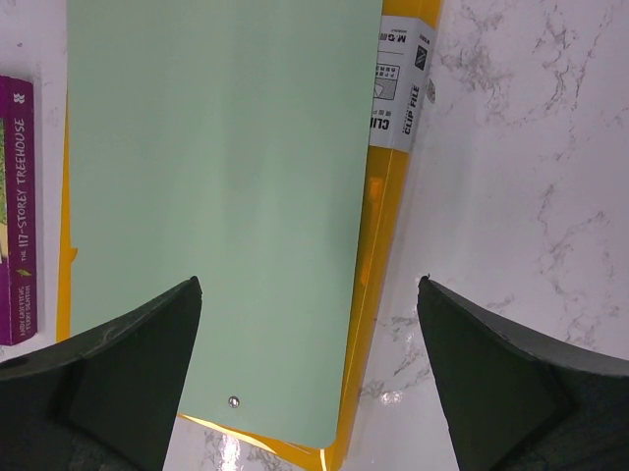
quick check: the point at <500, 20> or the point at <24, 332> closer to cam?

point at <500, 20>

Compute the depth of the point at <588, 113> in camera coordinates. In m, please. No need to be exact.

0.21

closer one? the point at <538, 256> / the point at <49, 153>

point at <538, 256>

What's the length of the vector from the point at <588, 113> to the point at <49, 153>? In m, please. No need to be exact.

0.36

